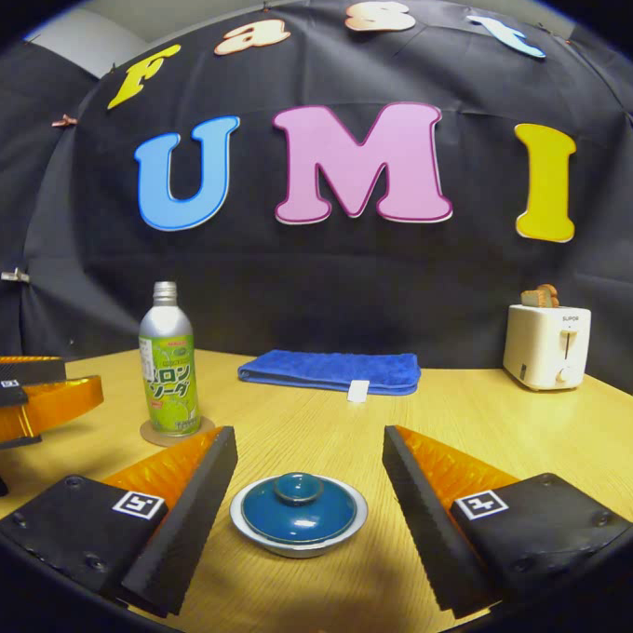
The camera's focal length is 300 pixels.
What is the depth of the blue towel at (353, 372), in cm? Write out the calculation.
Actual span ~ 37.4 cm
Edges: (238, 369), (420, 374)
Span in pixels = sqrt((420 - 238)**2 + (374 - 369)**2) = 182 px
Distance = focal length * actual span / span in pixels = 300 * 37.4 / 182 = 61.6 cm
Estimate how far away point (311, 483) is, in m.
0.143
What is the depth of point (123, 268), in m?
0.829
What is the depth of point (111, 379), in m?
0.519
